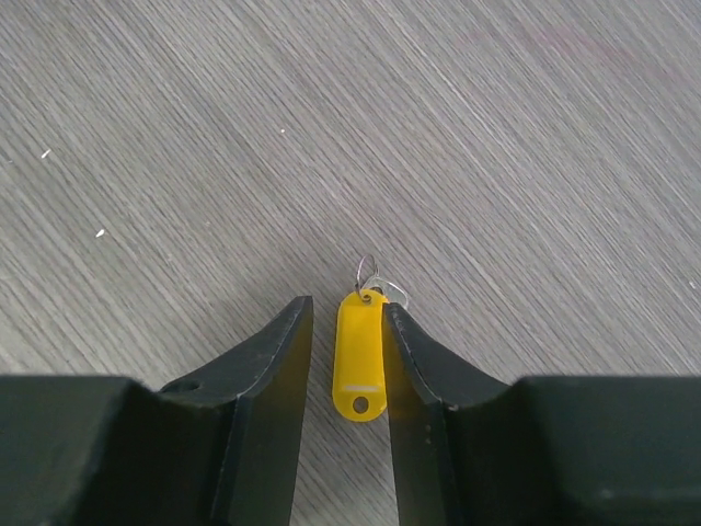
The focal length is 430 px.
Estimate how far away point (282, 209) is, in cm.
16.7
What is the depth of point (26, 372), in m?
0.135
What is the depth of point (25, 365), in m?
0.135
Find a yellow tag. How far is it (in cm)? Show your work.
Pixel: (358, 369)
Edge pixels: (359, 421), (360, 295)
Size in pixels = sqrt((360 - 359)**2 + (421 - 295)**2) = 126 px
Actual size ~ 4.5 cm
Depth = focal length * actual size / size in pixels = 430 * 4.5 / 126 = 15.4 cm
